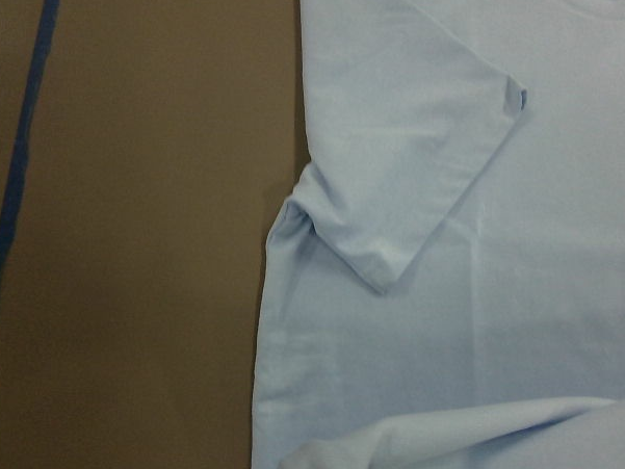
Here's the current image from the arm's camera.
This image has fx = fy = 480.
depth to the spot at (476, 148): 33 cm
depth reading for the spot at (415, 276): 31 cm
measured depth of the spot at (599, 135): 35 cm
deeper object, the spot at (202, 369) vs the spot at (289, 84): The spot at (289, 84)
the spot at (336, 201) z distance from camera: 30 cm
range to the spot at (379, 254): 30 cm
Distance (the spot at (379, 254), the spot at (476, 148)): 10 cm
